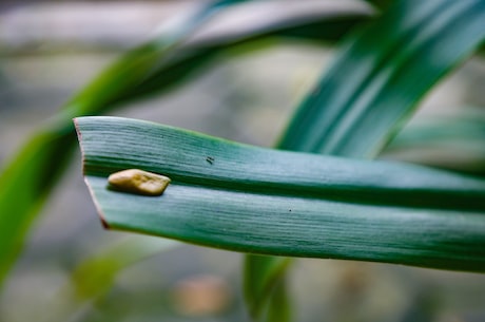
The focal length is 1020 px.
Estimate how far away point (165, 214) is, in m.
0.17
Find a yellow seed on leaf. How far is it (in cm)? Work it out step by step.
Pixel: (138, 182)
Opposite edges: (108, 178), (168, 185)
Apparent size = √((168 − 108)² + (185 − 178)²) = 60 px
Real size ≈ 1.0 cm
Depth = focal length × real size / apparent size = 1020 × 1.0 / 60 = 17.0 cm
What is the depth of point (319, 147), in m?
0.22
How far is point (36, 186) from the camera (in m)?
0.25
